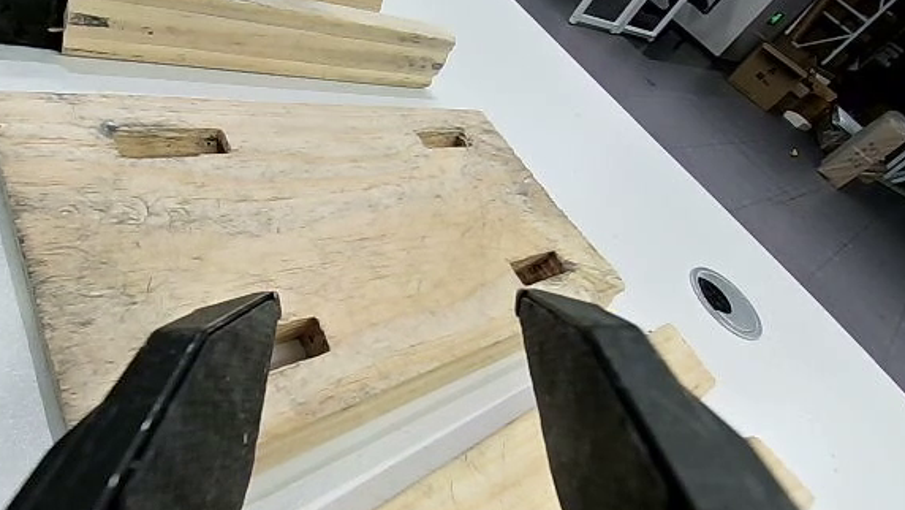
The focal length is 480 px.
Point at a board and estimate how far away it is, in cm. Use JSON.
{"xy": [397, 225], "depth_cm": 19.6}
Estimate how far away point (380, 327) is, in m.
0.160
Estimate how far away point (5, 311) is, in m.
0.142
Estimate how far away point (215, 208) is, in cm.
16.2
